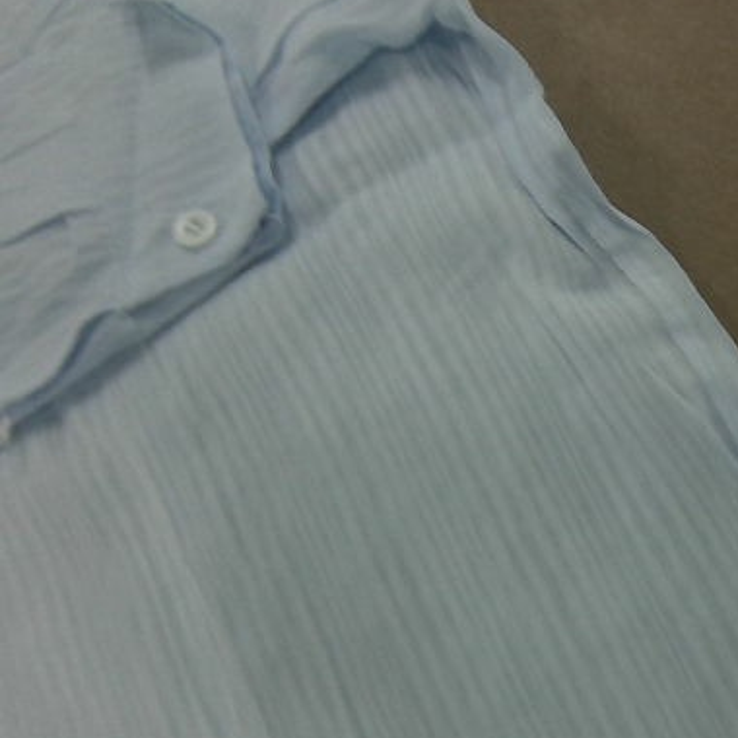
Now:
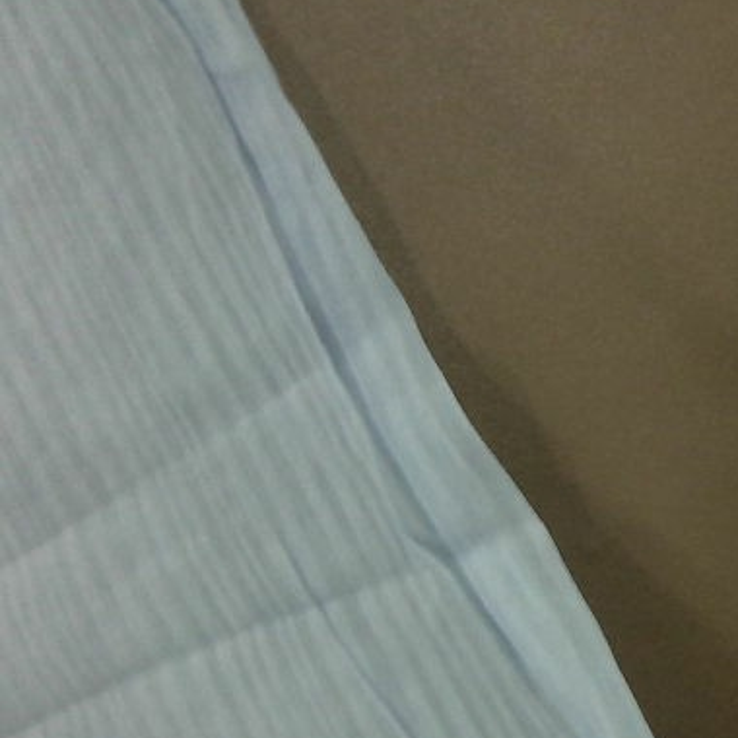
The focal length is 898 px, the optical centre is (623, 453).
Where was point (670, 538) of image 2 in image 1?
out of view
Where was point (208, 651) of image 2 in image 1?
out of view
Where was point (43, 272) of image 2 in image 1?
[651, 696]
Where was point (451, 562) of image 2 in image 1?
out of view
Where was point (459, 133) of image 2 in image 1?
out of view
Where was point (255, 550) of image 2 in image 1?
out of view
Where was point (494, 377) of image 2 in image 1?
out of view
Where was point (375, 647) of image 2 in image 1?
out of view
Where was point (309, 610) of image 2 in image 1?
out of view
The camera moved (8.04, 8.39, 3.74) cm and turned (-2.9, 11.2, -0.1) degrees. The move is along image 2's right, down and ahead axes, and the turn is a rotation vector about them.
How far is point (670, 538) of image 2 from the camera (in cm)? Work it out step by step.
Match in image 1: out of view, so can't triangulate
Estimated depth ≈ 17.4 cm
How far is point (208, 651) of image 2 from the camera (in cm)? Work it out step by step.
Match in image 1: out of view, so can't triangulate
Estimated depth ≈ 16.9 cm
